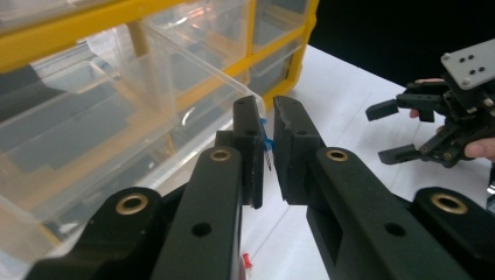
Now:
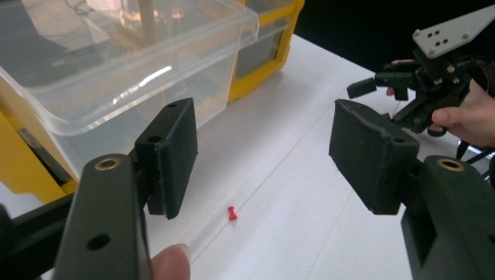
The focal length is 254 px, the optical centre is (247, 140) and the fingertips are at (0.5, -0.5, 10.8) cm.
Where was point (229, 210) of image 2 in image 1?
[243, 257]
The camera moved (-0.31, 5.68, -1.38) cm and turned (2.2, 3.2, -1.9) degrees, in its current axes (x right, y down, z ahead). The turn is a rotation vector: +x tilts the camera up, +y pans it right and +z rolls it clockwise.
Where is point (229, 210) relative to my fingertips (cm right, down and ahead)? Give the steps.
In image 1: (243, 257)
Lens distortion: small
With the camera's turn undone = (243, 257) rotated by (-2.2, -3.2, 1.9) degrees = (224, 269)
Shift in y = 269 - 210 = 59 px
Pixels from centre = 269 - 140 = 129 px
Depth = (focal length × move down - pixels from centre × move ahead) / shift = (254 × 5.68 - 129 × (-1.38)) / 59 = (1442.72 - (-178.02)) / 59 = 1620.74 / 59 = 27.5 cm
Right of the camera = (x - centre x) × depth / focal length = (229 - 247) × 27.5 / 254 = -1.9 cm
Down from the camera = (y - centre y) × depth / focal length = (210 - 140) × 27.5 / 254 = 7.6 cm
Offset = (right, down, depth) - fingertips = (-1.9, 7.6, 27.5) - (0.5, -0.5, 10.8) = (-2.4, 8.1, 16.7) cm
Between the fingers? no
